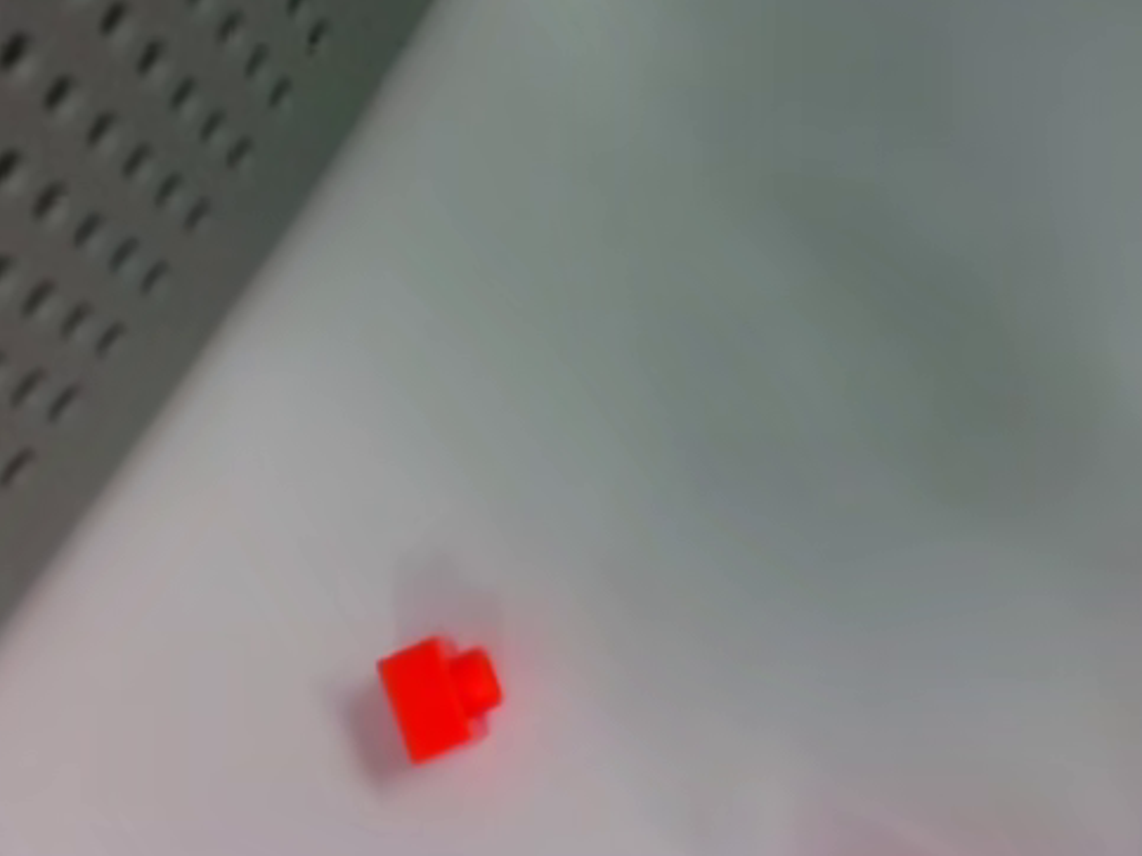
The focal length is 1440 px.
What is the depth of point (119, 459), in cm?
21.9
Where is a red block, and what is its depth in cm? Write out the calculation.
Pixel: (440, 691)
Edge pixels: (422, 641), (464, 744)
Size in the image = √((464 - 422)² + (744 - 641)²) = 111 px
True size ≈ 1.6 cm
Depth = focal length × true size / size in the image = 1440 × 1.6 / 111 = 20.8 cm
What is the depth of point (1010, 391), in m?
0.231
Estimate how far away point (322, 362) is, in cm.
23.6
